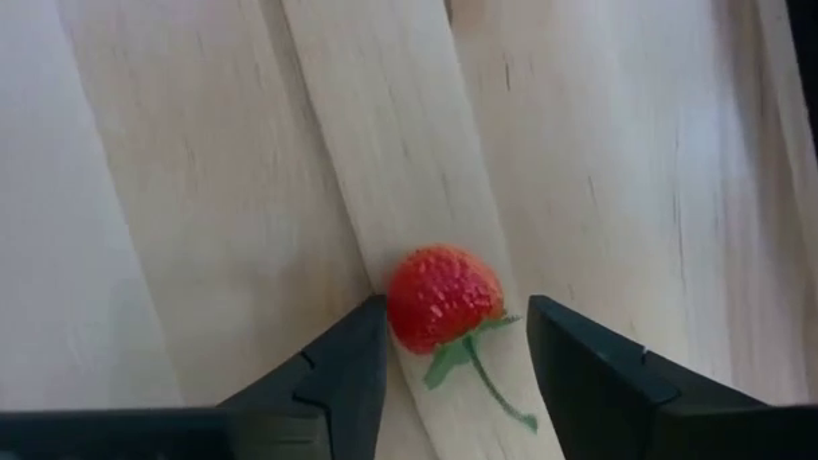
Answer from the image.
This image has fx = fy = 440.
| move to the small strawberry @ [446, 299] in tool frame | left: 0.6 cm, up: 0.6 cm, back: 0.4 cm |
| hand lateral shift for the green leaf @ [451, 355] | left: 0.4 cm |
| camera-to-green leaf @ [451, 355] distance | 11.4 cm |
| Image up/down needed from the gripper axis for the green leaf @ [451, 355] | down |
